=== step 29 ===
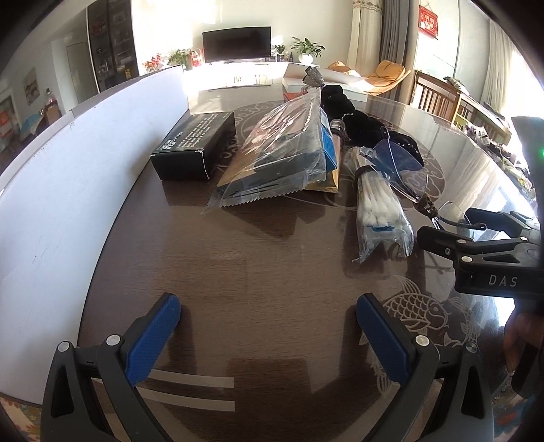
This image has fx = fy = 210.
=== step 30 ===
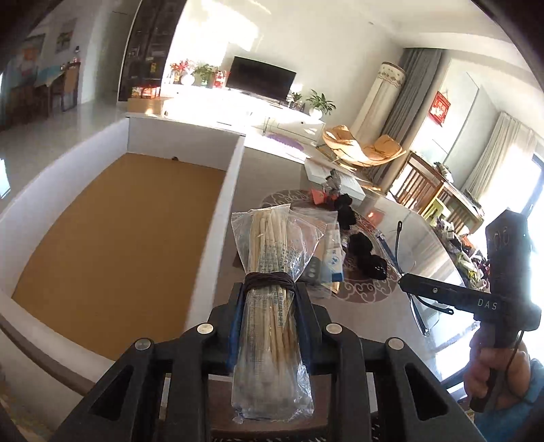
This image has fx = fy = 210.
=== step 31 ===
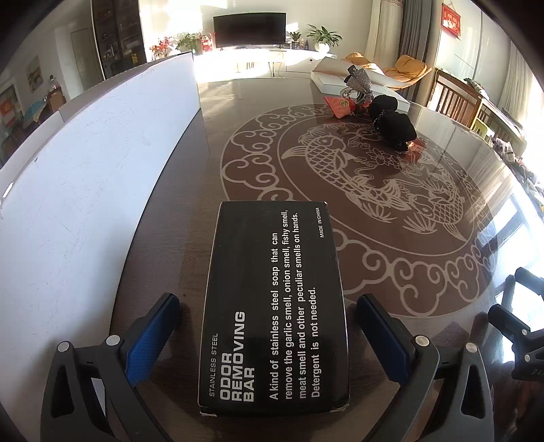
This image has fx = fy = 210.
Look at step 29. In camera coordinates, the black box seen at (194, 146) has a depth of sixteen centimetres.
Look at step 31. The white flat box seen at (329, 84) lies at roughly thirty-one centimetres from the camera.
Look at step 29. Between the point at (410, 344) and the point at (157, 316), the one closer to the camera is the point at (410, 344).
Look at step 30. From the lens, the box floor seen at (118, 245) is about twenty-six centimetres away.
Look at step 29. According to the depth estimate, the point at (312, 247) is fourteen centimetres from the camera.
